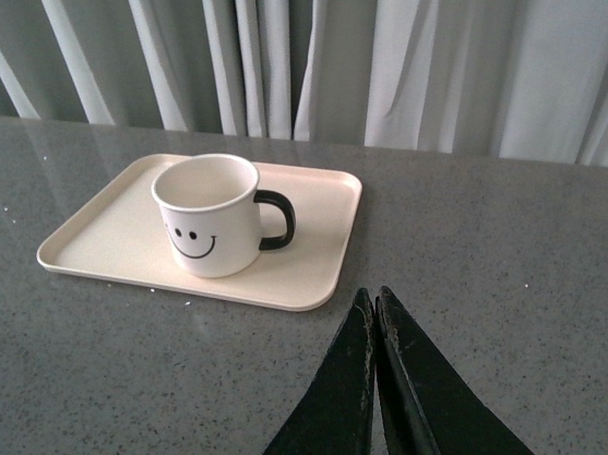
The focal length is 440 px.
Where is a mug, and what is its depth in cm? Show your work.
Pixel: (209, 196)
Opposite edges: (206, 155), (245, 267)
Size in the image = √((245 − 206)² + (267 − 155)²) = 119 px
True size ≈ 11.6 cm
Depth = focal length × true size / size in the image = 440 × 11.6 / 119 = 42.9 cm
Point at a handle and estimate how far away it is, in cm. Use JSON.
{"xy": [264, 196], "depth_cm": 39.2}
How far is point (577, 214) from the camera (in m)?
0.50
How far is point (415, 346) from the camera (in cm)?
7.7
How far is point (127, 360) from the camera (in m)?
0.34
